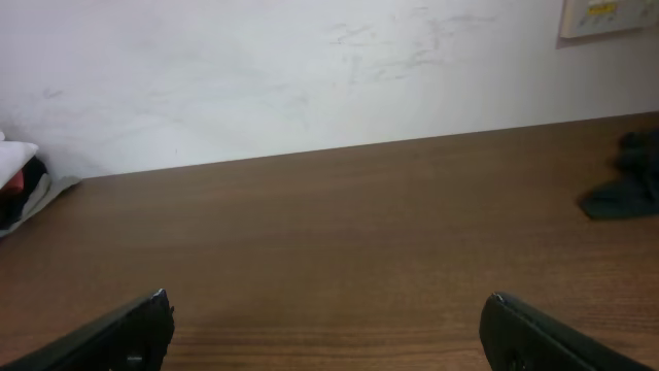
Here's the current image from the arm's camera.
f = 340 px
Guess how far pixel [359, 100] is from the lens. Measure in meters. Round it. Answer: Somewhere near 0.59 m.
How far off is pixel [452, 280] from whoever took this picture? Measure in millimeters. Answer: Roughly 313 mm.
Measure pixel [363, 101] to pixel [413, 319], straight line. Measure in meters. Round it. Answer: roughly 0.40 m
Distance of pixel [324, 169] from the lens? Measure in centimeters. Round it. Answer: That's 56 cm.
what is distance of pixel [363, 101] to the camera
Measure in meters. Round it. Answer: 0.58 m, roughly.
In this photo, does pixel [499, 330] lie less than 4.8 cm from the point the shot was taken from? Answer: No
